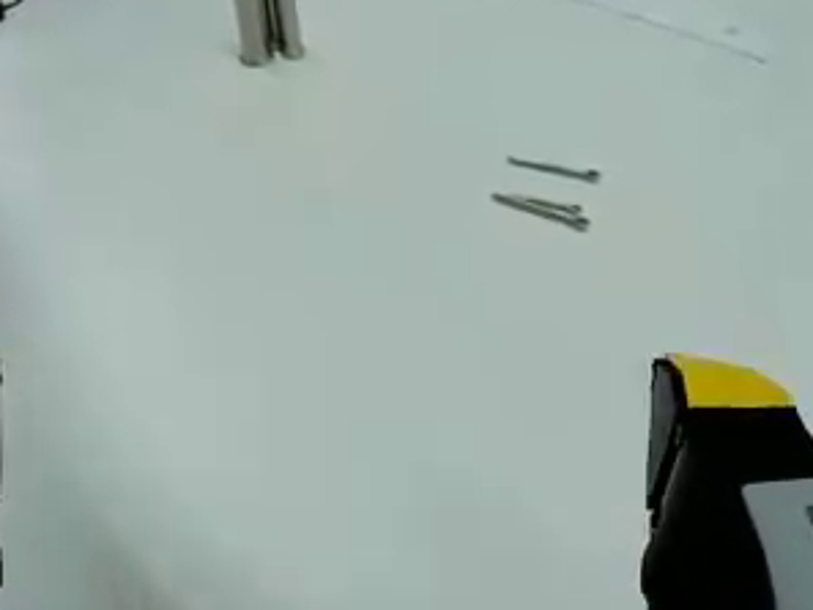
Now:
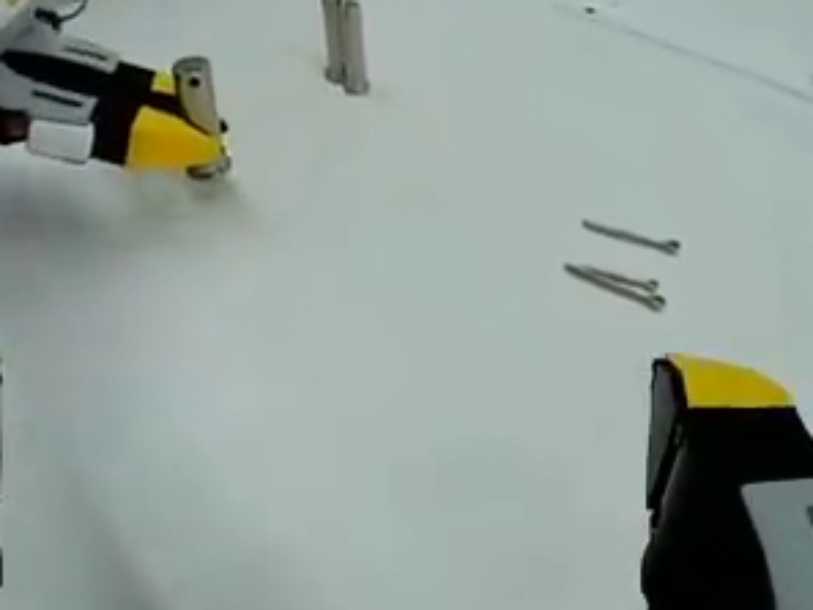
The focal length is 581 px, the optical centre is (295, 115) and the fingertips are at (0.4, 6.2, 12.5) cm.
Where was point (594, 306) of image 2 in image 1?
[521, 231]
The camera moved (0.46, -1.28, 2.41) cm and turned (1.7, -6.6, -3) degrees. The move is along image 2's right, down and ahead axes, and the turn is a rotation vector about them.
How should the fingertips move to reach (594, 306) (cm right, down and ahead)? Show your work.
Same point in image 1: (521, 231)
Lens distortion: too large to triangulate
Depth ≈ 21.8 cm
Right of the camera ≈ 13.0 cm
Down from the camera ≈ 8.3 cm
From the fingertips = (right, down, depth) − fingertips = (13.0, 8.3, 21.8) − (0.4, 6.2, 12.5) = (12.6, 2.1, 9.3) cm
Between the fingers? no
